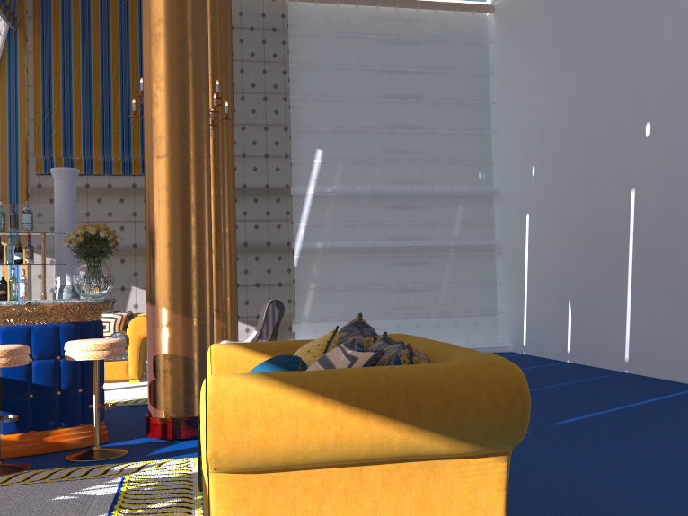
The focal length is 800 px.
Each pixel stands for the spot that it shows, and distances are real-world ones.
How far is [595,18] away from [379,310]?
5.39 meters

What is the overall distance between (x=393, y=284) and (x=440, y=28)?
14.1 ft

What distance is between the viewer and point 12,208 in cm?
676

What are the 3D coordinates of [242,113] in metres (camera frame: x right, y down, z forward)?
(-1.57, -2.25, 12.49)

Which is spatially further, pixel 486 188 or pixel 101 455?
pixel 486 188

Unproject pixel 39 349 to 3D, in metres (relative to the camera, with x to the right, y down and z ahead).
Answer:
(-2.11, 0.64, 5.67)

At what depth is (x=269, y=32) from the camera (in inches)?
497

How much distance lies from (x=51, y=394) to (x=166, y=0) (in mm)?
3002

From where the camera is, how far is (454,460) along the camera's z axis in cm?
249

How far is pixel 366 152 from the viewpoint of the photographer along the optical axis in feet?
41.5

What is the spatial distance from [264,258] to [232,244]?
183 cm

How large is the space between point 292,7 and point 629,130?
592 cm

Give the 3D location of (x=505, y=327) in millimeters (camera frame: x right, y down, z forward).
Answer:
(2647, 1135, 12950)

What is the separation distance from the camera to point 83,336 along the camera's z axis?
19.2 ft

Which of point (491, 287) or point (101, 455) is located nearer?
point (101, 455)

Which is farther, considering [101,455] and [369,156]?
[369,156]

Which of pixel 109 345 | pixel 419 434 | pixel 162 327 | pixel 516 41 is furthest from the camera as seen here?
pixel 516 41

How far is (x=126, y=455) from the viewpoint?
5.50m

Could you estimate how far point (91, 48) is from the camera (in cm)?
1197

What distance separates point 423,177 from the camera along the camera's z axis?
12.8 metres

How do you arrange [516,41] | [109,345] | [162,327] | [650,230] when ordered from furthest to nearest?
1. [516,41]
2. [650,230]
3. [162,327]
4. [109,345]

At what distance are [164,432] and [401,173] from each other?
301 inches

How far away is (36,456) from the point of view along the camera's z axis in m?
5.60
